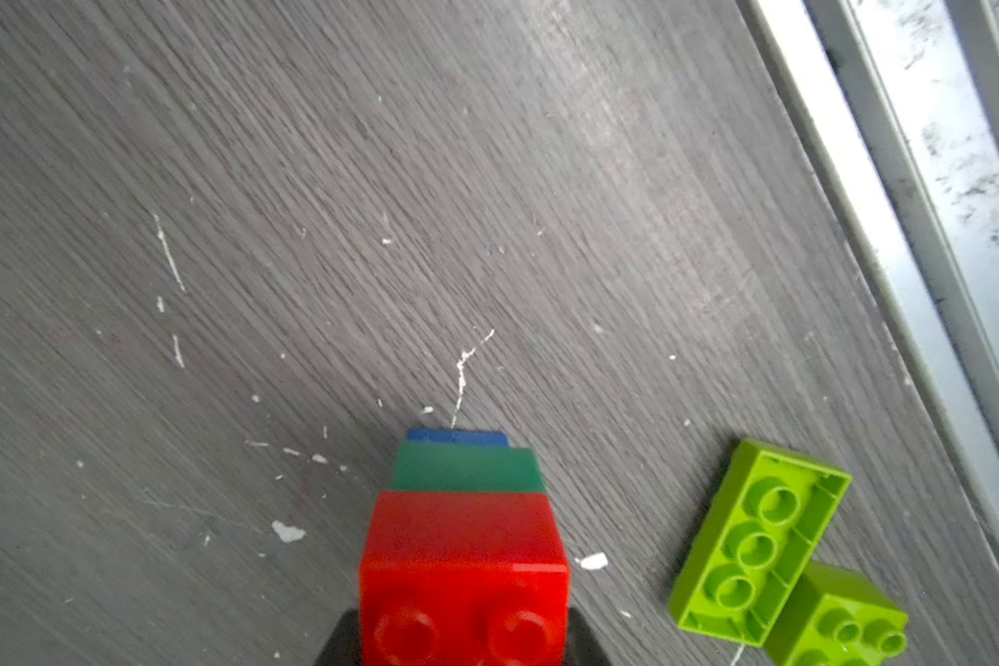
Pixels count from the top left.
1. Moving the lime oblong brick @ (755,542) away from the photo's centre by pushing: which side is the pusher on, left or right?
Left
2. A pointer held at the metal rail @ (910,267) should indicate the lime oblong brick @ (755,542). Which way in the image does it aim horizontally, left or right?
Left
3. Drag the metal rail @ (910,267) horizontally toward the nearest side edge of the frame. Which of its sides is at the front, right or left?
Right
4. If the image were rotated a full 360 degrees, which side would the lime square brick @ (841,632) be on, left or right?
Right
